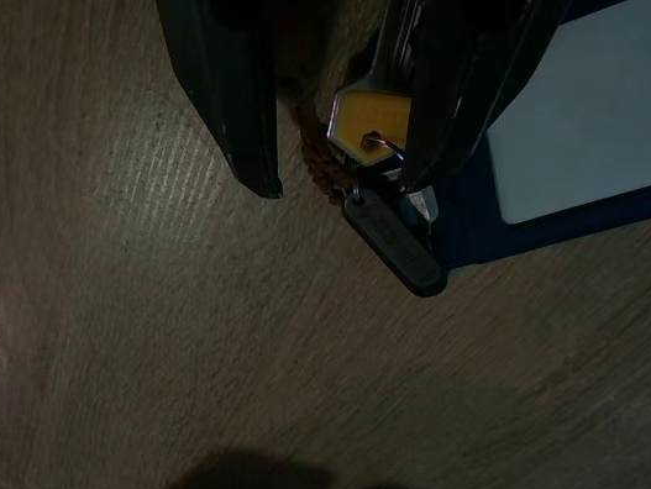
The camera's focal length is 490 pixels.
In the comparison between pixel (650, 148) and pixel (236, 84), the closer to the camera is pixel (236, 84).
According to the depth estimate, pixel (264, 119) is 0.080 m from the camera.
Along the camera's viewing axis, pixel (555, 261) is 0.153 m out.
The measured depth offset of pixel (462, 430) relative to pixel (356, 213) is 0.068 m.
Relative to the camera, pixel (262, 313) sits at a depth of 0.163 m.
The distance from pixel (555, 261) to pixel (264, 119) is 0.111 m.
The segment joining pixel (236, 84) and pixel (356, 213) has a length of 0.066 m.
